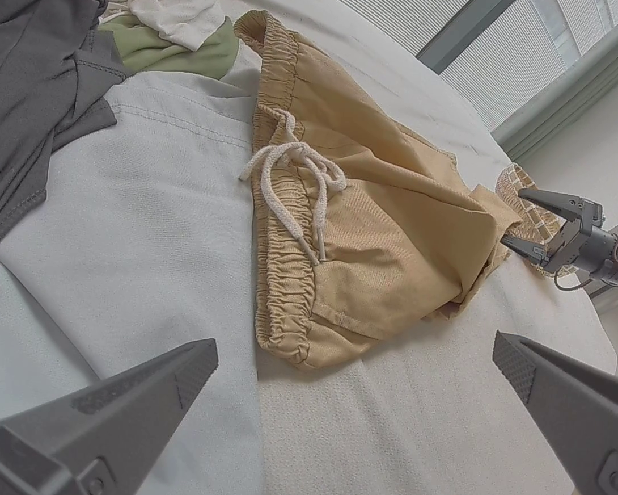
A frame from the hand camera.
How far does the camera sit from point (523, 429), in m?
The depth is 0.258 meters.

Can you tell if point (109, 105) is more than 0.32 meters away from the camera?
no

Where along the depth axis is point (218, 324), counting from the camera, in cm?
Roughly 15.3 centimeters.

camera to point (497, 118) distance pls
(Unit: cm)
148.7 centimeters from the camera.

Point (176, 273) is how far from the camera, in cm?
I'd say 14.5 centimeters.

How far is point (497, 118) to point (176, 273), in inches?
Best guess: 78.7 inches.

